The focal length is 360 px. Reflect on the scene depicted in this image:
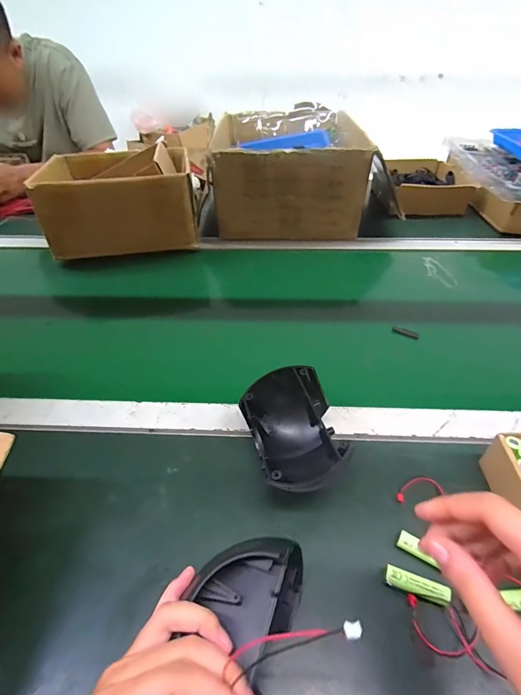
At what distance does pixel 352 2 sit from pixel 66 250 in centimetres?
196.8

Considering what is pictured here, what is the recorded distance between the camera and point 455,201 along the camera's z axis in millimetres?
833

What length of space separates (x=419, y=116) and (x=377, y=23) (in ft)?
1.553

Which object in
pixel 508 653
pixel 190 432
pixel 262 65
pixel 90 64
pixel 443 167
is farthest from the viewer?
pixel 262 65

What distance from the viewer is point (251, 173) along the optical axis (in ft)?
2.259

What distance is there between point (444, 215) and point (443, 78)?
1511 mm

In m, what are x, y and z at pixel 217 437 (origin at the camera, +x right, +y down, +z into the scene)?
(-0.049, 0.103, 0.418)

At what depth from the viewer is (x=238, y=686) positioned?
0.642ft

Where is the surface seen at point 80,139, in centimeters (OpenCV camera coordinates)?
(-54.2, -62.8, 109.9)

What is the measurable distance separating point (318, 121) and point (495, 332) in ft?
2.280

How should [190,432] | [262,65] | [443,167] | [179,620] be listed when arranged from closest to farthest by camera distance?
[179,620], [190,432], [443,167], [262,65]

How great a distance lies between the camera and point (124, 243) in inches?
28.98

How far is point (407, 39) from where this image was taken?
1.784 meters

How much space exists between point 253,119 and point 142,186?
50.2 cm

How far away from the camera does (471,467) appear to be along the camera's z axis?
1.264 ft

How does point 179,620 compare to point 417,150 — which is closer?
point 179,620

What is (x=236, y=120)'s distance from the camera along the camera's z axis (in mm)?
971

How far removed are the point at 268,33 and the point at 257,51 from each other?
0.092m

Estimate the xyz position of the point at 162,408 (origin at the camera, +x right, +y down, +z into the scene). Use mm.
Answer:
(-120, 75, 448)

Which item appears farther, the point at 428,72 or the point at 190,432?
the point at 428,72

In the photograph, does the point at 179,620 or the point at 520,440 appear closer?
the point at 179,620

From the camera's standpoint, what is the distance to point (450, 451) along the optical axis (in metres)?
0.402

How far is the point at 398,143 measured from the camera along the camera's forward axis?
204.0 centimetres
